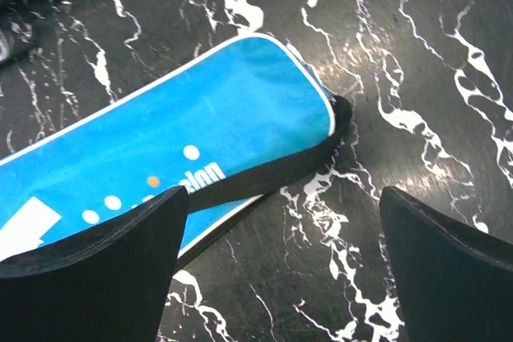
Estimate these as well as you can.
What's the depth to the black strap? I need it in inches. roughly 9.0 inches
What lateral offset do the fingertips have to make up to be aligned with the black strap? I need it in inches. 0.3 inches left
